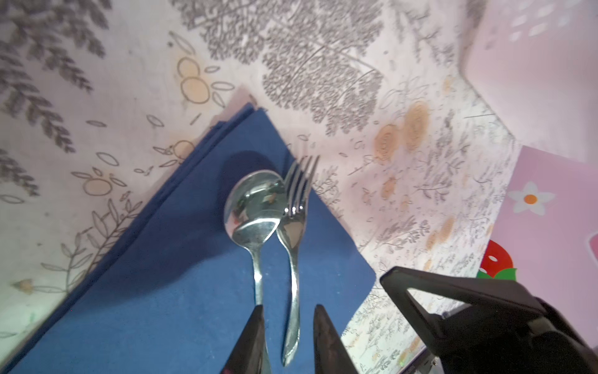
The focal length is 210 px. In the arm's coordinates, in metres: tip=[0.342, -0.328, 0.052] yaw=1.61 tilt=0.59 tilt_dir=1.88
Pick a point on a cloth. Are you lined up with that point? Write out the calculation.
Cloth: pixel (158, 317)
Spot straight below the gripper: (253, 268)
Offset right in the picture ≈ -0.049 m
Offset up in the picture ≈ -0.007 m
Picture right, in the arm's axes = (cos(yaw), sin(yaw)) = (cos(1.61), sin(1.61)) = (-0.039, 0.999)
Picture up, in the arm's axes = (-sin(yaw), cos(yaw)) = (-0.999, -0.039)
Move = offset right × picture right + offset up × picture up = -0.049 × (-0.039, 0.999) + (-0.007) × (-0.999, -0.039) = (0.009, -0.049) m
Goal = tip + move = (0.342, -0.328) + (0.009, -0.049) = (0.351, -0.377) m
Distance to move = √(0.009² + (-0.049)²) = 0.050 m
Lined up (within 0.02 m)? 0.050 ≥ 0.02, so no
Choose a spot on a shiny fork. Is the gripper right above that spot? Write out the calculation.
Shiny fork: pixel (297, 179)
Spot straight below the gripper: (253, 268)
Offset right in the picture ≈ 0.031 m
Offset up in the picture ≈ 0.048 m
Picture right, in the arm's axes = (cos(yaw), sin(yaw)) = (cos(1.61), sin(1.61)) = (-0.039, 0.999)
Picture up, in the arm's axes = (-sin(yaw), cos(yaw)) = (-0.999, -0.039)
Move = offset right × picture right + offset up × picture up = 0.031 × (-0.039, 0.999) + 0.048 × (-0.999, -0.039) = (-0.049, 0.029) m
Goal = tip + move = (0.342, -0.328) + (-0.049, 0.029) = (0.293, -0.299) m
Distance to move = √((-0.049)² + 0.029²) = 0.057 m
Lined up (within 0.02 m)? 0.057 ≥ 0.02, so no
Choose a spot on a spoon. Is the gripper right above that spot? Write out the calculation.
Spoon: pixel (256, 201)
Spot straight below the gripper: (253, 268)
Offset right in the picture ≈ 0.000 m
Offset up in the picture ≈ 0.044 m
Picture right, in the arm's axes = (cos(yaw), sin(yaw)) = (cos(1.61), sin(1.61)) = (-0.039, 0.999)
Picture up, in the arm's axes = (-sin(yaw), cos(yaw)) = (-0.999, -0.039)
Move = offset right × picture right + offset up × picture up = 0.000 × (-0.039, 0.999) + 0.044 × (-0.999, -0.039) = (-0.044, -0.002) m
Goal = tip + move = (0.342, -0.328) + (-0.044, -0.002) = (0.298, -0.330) m
Distance to move = √((-0.044)² + (-0.002)²) = 0.044 m
Lined up (within 0.02 m)? 0.044 ≥ 0.02, so no
